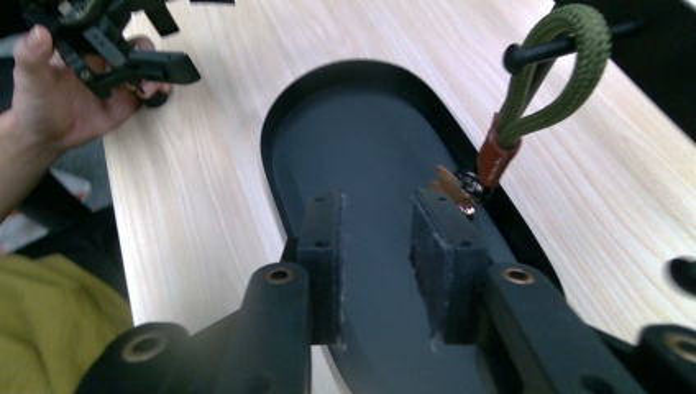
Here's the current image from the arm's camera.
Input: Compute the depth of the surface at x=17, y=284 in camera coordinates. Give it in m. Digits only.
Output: 0.316
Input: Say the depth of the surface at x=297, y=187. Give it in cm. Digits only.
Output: 29.7
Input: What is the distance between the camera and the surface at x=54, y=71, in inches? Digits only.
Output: 10.5
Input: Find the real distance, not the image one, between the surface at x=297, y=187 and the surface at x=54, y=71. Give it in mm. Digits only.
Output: 201
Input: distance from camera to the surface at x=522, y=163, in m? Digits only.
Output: 0.297
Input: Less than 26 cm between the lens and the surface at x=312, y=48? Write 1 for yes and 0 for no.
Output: 0
